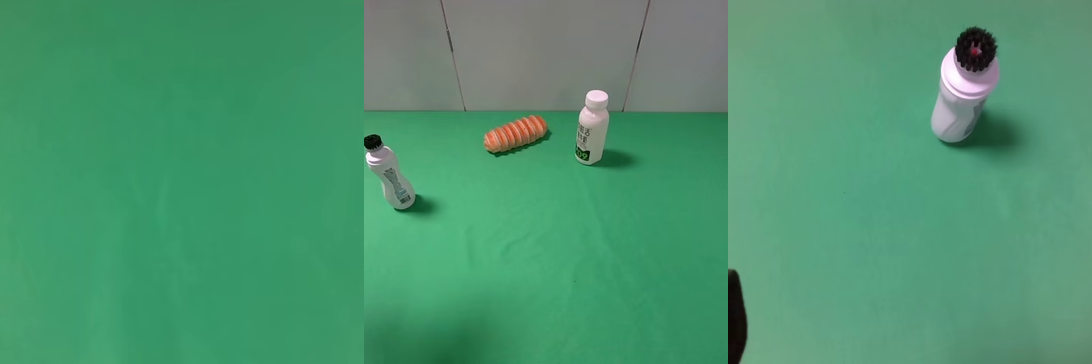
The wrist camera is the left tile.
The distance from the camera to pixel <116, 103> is 0.51 meters.
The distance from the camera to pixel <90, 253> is 0.42 meters.
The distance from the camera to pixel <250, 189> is 0.45 meters.
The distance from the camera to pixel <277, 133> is 0.49 meters.
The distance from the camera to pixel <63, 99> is 0.51 meters.
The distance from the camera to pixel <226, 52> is 0.54 meters.
